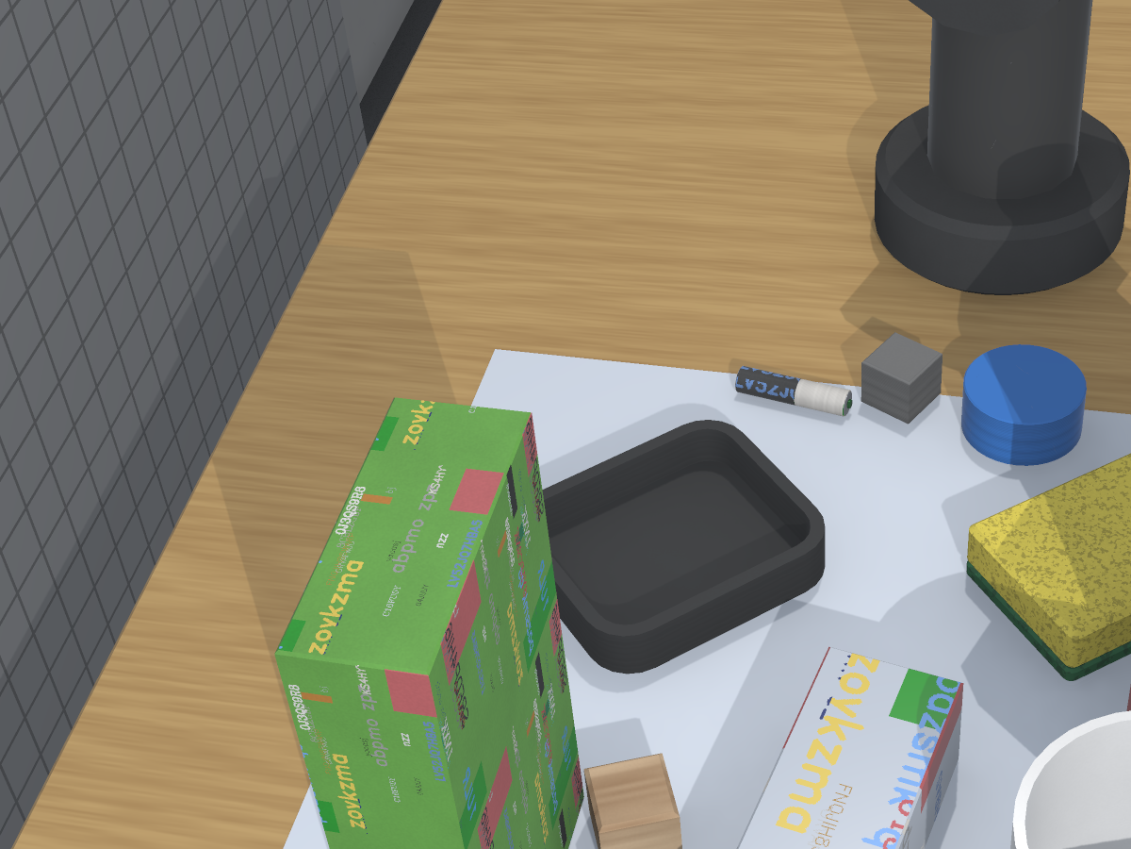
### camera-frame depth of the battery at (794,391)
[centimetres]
~77.7 cm

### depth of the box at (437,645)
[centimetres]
~48.4 cm

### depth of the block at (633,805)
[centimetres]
~62.2 cm

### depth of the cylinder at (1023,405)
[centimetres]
~74.2 cm

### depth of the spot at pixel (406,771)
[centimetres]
~50.7 cm

